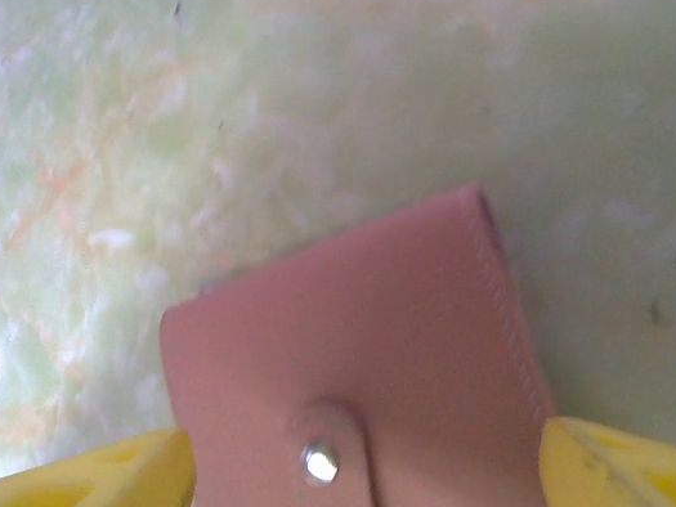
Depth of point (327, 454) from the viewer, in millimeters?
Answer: 117mm.
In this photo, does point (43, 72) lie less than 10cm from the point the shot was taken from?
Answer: No.
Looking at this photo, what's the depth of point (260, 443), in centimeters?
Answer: 13.1cm.
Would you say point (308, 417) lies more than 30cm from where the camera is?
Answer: No.
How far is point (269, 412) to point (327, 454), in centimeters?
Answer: 2.1cm.
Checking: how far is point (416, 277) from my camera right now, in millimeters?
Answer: 111mm.
